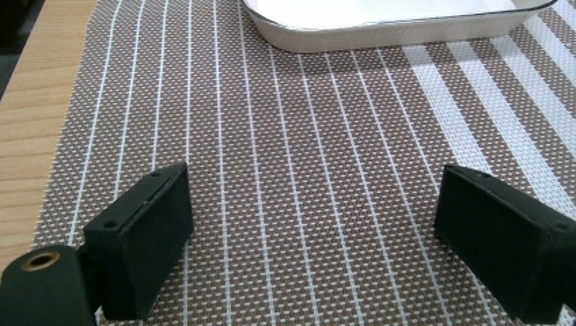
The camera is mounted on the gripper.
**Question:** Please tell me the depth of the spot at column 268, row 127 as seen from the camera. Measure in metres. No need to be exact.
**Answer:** About 0.12 m.

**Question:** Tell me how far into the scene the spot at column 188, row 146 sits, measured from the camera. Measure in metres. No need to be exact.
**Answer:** About 0.12 m.

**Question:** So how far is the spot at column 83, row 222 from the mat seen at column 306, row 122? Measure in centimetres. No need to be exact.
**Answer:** About 9 cm.

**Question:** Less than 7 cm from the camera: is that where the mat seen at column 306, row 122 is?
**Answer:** No.

